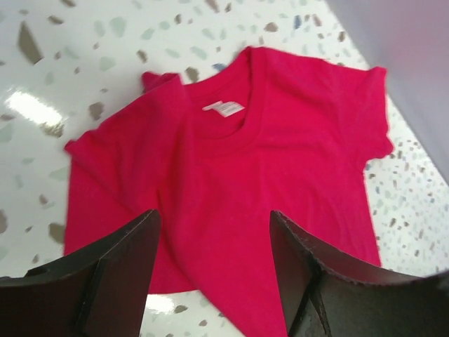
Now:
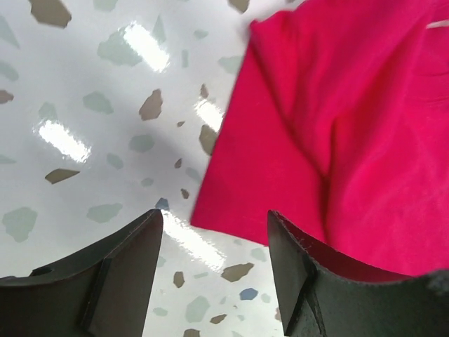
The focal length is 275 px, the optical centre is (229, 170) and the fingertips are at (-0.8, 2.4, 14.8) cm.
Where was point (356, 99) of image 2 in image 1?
[165, 173]
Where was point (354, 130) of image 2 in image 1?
[171, 193]
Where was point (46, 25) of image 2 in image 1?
out of view
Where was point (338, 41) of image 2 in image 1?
[135, 142]
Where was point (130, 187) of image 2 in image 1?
out of view
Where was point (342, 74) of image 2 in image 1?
[145, 162]
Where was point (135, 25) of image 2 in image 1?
out of view
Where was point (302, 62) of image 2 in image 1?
[115, 161]
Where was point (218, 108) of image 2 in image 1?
[59, 208]
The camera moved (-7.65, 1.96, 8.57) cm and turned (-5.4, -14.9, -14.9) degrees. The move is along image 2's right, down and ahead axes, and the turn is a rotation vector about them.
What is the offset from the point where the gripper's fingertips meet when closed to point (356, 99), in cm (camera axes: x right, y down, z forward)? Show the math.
Same point in image 1: (165, 173)
Lens distortion: small
With the camera's turn undone = (165, 173) rotated by (5.4, 14.9, 14.9) degrees = (241, 140)
Parallax in x = 241 - 356 = -115 px
Pixels from centre = 241 - 229 = 12 px
Depth = (focal length · move right - pixels from centre · move ahead) / parallax = (275 · (-7.65) - 12 · 8.57) / (-115) = (-2103.75 - 102.84) / (-115) = -2206.59 / (-115) = 19.2 cm
Right of the camera ≈ 9.0 cm
Down from the camera ≈ -5.0 cm
From the fingertips = (right, down, depth) - fingertips = (9.0, -5.0, 19.2) - (-0.8, 2.4, 14.8) = (9.8, -7.4, 4.4) cm
If I closed now, would that point be between the fingertips? no
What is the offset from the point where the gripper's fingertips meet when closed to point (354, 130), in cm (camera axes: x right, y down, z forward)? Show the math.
Same point in image 1: (171, 193)
Lens distortion: small
With the camera's turn undone = (171, 193) rotated by (5.4, 14.9, 14.9) degrees = (242, 161)
Parallax in x = 242 - 354 = -112 px
Pixels from centre = 242 - 229 = 13 px
Depth = (focal length · move right - pixels from centre · move ahead) / parallax = (275 · (-7.65) - 13 · 8.57) / (-112) = (-2103.75 - 111.41) / (-112) = -2215.16 / (-112) = 19.8 cm
Right of the camera ≈ 9.1 cm
Down from the camera ≈ -2.9 cm
From the fingertips = (right, down, depth) - fingertips = (9.1, -2.9, 19.8) - (-0.8, 2.4, 14.8) = (9.9, -5.3, 5.0) cm
If I closed now, would that point be between the fingertips? no
